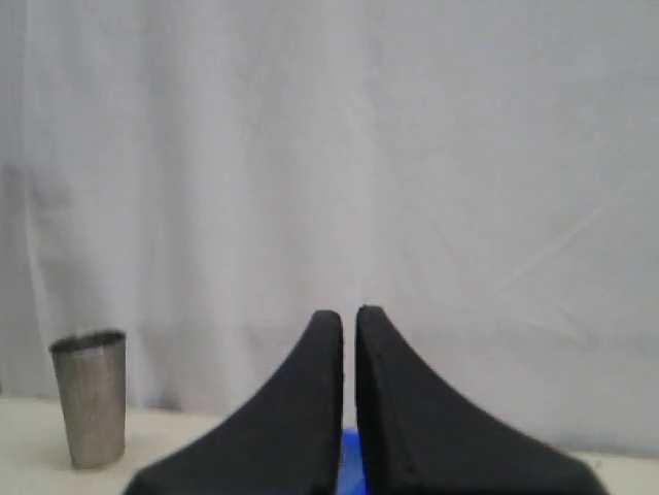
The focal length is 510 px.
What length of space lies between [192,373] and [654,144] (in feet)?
2.316

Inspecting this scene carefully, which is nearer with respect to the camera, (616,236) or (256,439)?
(256,439)

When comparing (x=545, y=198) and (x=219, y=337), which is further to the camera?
(x=219, y=337)

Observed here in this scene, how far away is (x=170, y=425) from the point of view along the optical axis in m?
0.765

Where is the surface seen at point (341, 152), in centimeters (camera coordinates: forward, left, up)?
(69.0, -1.8, 10.3)

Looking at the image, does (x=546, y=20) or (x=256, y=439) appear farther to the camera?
(x=546, y=20)

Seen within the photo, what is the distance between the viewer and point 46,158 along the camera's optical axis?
2.708 feet

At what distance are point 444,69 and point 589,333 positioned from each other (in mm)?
373

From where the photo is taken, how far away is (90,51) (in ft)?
2.547

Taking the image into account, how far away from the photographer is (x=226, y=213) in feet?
2.468

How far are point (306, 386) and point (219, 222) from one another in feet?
2.281

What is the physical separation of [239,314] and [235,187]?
19.2cm

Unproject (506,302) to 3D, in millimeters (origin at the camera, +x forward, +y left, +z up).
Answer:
(656, -229, -96)

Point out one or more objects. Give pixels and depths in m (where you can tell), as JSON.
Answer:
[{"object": "cup", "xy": [93, 411], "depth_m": 0.647}, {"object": "blue lid", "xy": [352, 463]}]

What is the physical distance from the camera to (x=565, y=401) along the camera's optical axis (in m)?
0.651

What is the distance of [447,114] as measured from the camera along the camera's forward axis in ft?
2.113

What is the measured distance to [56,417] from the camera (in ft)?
2.641

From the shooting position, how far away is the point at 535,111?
0.614 metres
